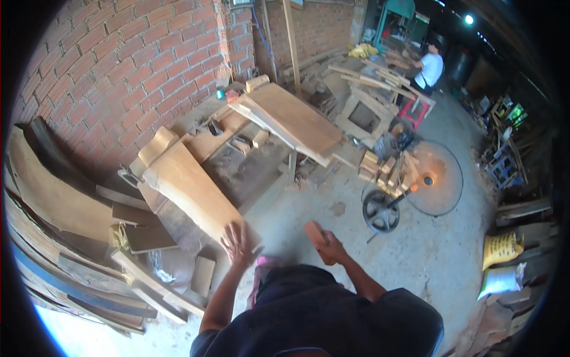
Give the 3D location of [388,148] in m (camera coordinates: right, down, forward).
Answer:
(1.130, -0.335, 1.760)

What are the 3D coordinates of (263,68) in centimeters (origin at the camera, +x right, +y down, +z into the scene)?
(-21.1, -109.1, 156.4)

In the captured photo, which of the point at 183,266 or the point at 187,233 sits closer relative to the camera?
the point at 187,233

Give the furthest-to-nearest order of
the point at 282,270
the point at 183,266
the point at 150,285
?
the point at 183,266, the point at 150,285, the point at 282,270

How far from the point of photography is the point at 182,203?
2.078ft

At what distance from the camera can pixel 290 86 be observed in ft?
5.697

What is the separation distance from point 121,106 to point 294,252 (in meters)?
1.539

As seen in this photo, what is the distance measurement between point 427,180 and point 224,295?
3.335ft

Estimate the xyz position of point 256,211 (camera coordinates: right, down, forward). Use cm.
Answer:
(-21.3, 24.4, 134.4)

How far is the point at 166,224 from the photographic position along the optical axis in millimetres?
616

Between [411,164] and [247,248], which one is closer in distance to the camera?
[247,248]

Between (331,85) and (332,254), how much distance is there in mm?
1785

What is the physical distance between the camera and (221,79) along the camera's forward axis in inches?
48.06

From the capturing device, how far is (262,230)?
1.316 meters

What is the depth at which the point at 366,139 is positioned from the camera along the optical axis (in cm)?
171.8

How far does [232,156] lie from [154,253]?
2.409 ft

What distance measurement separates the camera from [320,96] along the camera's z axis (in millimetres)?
1736

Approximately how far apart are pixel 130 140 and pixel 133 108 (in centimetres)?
23.8

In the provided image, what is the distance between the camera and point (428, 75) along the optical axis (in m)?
1.361

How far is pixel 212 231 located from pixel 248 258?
0.587 ft

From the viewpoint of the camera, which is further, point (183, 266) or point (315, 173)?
point (315, 173)

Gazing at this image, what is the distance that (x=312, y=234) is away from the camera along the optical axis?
62.2 centimetres

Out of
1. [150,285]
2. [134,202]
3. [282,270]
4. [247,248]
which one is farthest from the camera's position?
[134,202]
